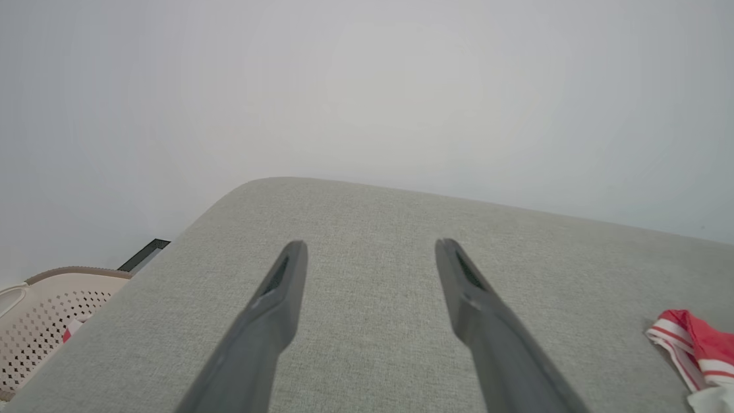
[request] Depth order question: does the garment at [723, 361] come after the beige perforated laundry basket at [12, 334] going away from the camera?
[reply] No
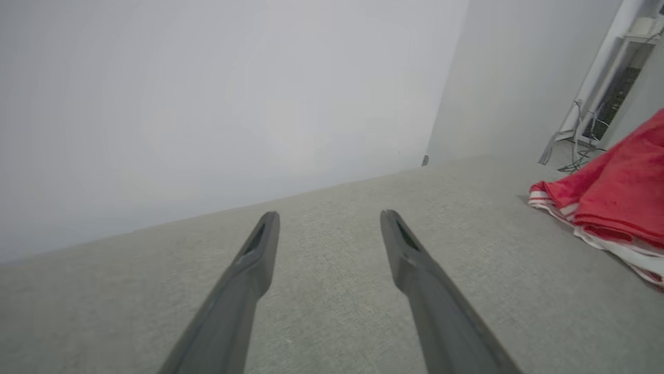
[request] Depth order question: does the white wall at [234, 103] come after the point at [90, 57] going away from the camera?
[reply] Yes
